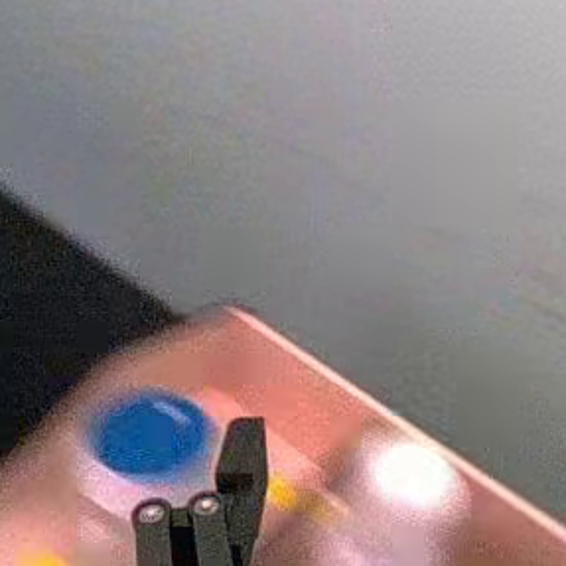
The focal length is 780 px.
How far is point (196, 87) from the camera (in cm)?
57.5
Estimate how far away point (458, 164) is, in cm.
46.5
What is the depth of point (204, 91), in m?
0.572
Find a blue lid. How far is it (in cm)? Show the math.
Location: (152, 432)
Endpoints: (89, 428), (207, 440)
Apparent size = √((207 − 89)² + (440 − 428)²) = 119 px
Physical size ≈ 4.6 cm
Distance = focal length × physical size ÷ apparent size = 780 × 4.6 ÷ 119 = 30.2 cm
